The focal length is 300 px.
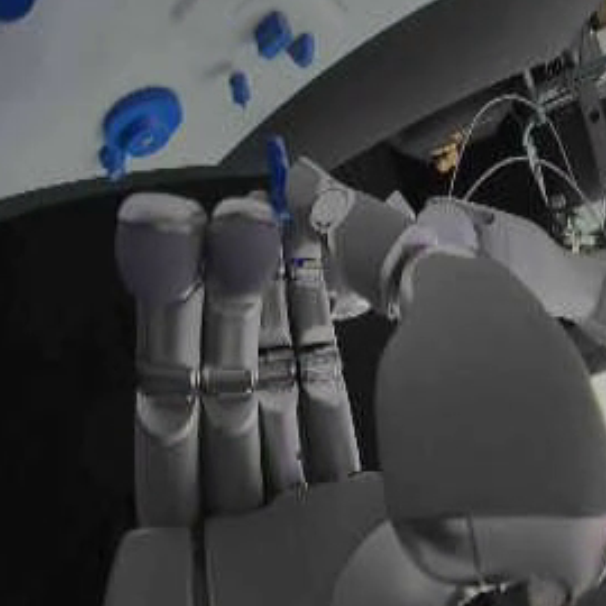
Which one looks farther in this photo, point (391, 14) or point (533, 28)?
point (533, 28)

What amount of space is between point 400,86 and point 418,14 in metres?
0.170

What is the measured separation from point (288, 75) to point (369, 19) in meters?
0.086

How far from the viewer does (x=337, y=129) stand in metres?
0.471

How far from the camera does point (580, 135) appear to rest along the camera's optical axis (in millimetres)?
694

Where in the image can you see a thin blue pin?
(277, 173)

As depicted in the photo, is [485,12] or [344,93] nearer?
[485,12]

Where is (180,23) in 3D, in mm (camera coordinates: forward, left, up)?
(143, 78, 129)

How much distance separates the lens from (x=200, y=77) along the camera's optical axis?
202 millimetres

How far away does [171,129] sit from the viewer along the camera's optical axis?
21.8 cm

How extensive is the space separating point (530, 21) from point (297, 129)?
0.345m

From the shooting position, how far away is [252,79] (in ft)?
0.779

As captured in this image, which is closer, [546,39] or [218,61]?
[218,61]

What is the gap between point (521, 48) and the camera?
325 mm

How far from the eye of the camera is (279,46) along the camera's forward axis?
16.6cm

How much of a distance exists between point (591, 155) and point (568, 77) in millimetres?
239

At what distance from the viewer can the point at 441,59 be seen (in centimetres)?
32.4

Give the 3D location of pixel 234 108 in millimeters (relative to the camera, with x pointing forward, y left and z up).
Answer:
(272, 71, 151)
